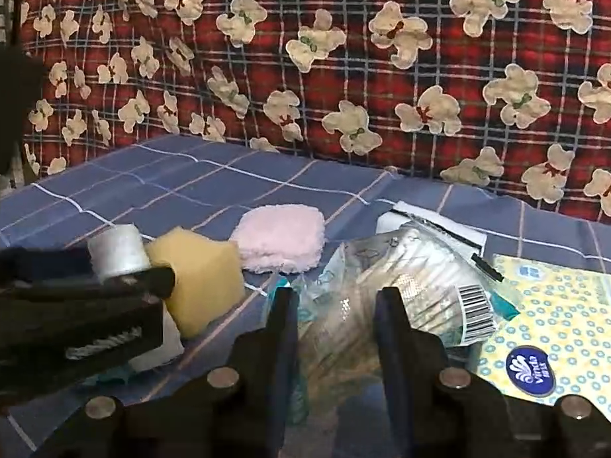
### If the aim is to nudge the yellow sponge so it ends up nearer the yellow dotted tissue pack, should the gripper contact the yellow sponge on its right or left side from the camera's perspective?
Left.

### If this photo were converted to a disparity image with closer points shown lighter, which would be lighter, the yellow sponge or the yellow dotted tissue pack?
The yellow dotted tissue pack.

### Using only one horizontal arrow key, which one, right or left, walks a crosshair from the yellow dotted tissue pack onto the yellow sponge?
Left.

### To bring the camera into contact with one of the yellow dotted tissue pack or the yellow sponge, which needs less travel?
The yellow dotted tissue pack.

